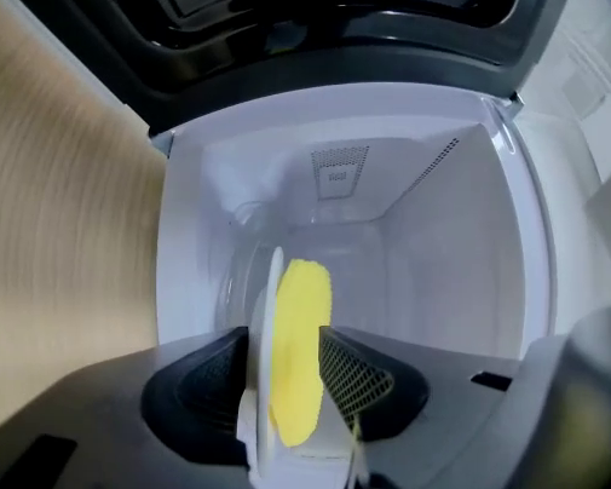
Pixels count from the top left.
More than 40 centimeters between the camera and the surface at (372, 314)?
no
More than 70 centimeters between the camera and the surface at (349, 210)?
no
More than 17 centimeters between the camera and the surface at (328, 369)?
no
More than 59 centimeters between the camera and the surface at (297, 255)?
no
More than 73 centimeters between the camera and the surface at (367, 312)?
no
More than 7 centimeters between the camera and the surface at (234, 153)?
yes
